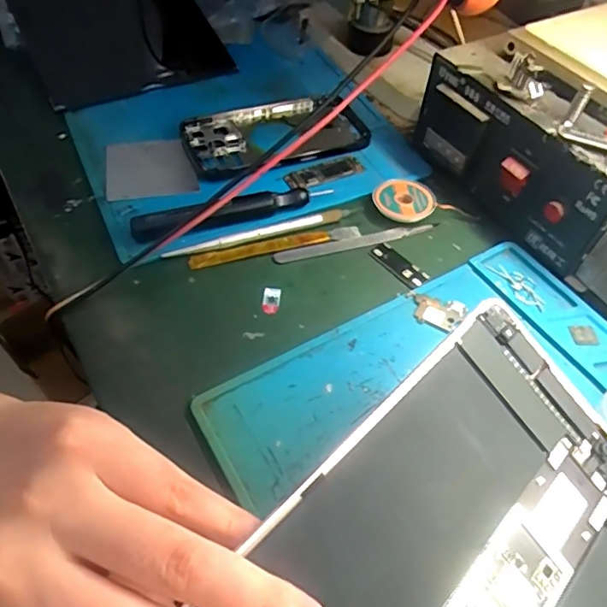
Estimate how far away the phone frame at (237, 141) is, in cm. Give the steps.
Edges: (185, 153), (357, 116)
True size across the line of sight ~ 14.4 cm
Apparent size = sqrt((357 - 185)**2 + (153 - 116)**2) = 176 px
Focal length ~ 520 px
Depth = focal length * true size / apparent size = 520 * 14.4 / 176 = 42.5 cm
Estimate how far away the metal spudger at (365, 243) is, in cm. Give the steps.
Edges: (273, 260), (436, 225)
True size across the line of sight ~ 11.7 cm
Apparent size = sqrt((436 - 273)**2 + (260 - 225)**2) = 167 px
Depth = focal length * true size / apparent size = 520 * 11.7 / 167 = 36.4 cm
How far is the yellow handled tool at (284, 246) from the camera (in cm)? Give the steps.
Edges: (187, 264), (357, 228)
True size across the line of sight ~ 11.9 cm
Apparent size = sqrt((357 - 187)**2 + (264 - 228)**2) = 174 px
Depth = focal length * true size / apparent size = 520 * 11.9 / 174 = 35.6 cm
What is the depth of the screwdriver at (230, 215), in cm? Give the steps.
Edges: (130, 231), (310, 194)
True size across the line of sight ~ 12.7 cm
Apparent size = sqrt((310 - 130)**2 + (231 - 194)**2) = 184 px
Depth = focal length * true size / apparent size = 520 * 12.7 / 184 = 35.9 cm
